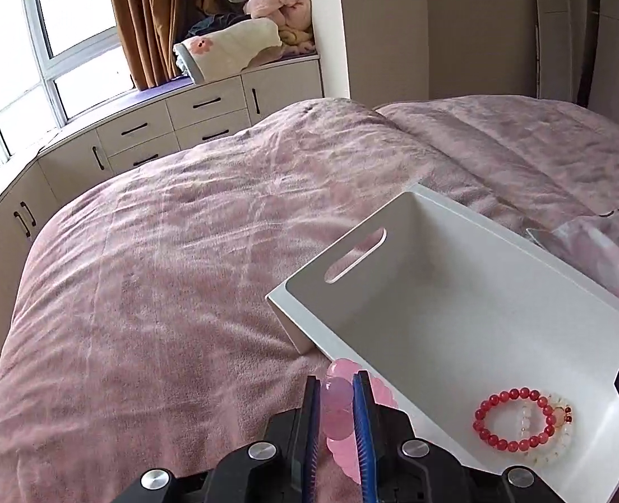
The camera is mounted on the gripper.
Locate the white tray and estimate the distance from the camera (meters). (x=438, y=292), 0.351 m
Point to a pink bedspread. (x=169, y=258)
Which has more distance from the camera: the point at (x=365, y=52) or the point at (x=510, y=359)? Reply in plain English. Between the point at (x=510, y=359) and the point at (x=365, y=52), the greater distance from the camera belongs to the point at (x=365, y=52).
